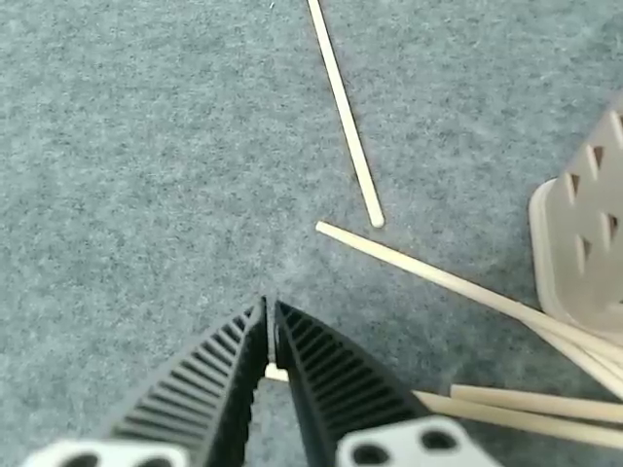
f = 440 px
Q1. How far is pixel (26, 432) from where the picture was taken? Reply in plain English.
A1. The camera sees pixel (26, 432) at a depth of 168 mm.

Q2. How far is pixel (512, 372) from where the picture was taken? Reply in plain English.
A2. The camera sees pixel (512, 372) at a depth of 158 mm.

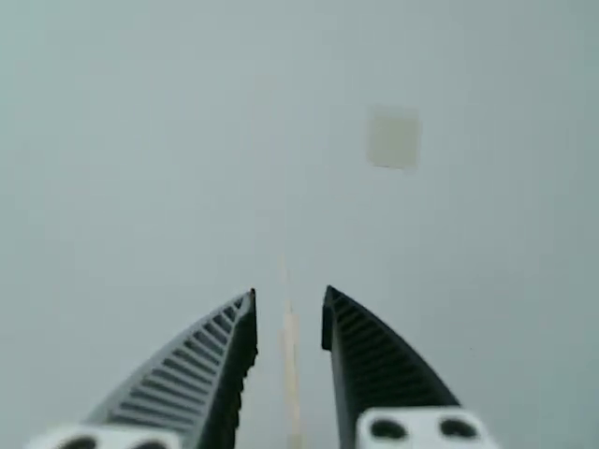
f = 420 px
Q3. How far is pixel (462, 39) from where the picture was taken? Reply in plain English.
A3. The camera sees pixel (462, 39) at a depth of 420 mm.

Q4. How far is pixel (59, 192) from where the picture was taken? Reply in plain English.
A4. The camera sees pixel (59, 192) at a depth of 362 mm.

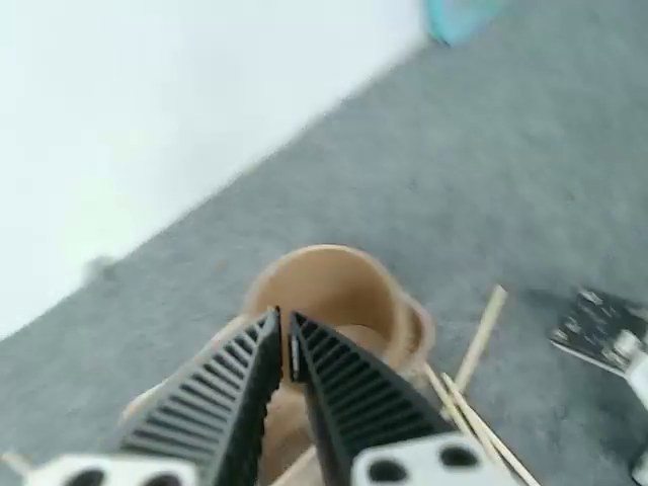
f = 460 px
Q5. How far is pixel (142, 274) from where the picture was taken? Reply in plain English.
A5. The camera sees pixel (142, 274) at a depth of 456 mm.

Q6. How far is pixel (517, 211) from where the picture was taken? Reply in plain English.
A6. The camera sees pixel (517, 211) at a depth of 415 mm.

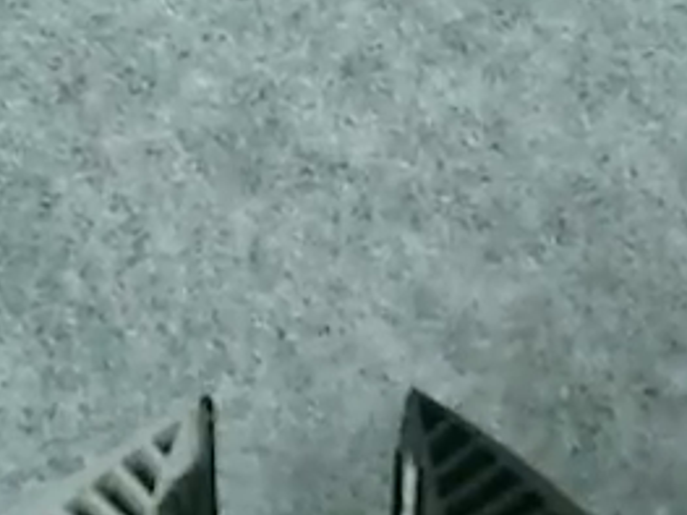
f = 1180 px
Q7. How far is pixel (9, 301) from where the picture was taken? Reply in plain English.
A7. The camera sees pixel (9, 301) at a depth of 184 mm.

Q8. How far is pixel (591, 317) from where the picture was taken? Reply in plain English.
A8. The camera sees pixel (591, 317) at a depth of 201 mm.

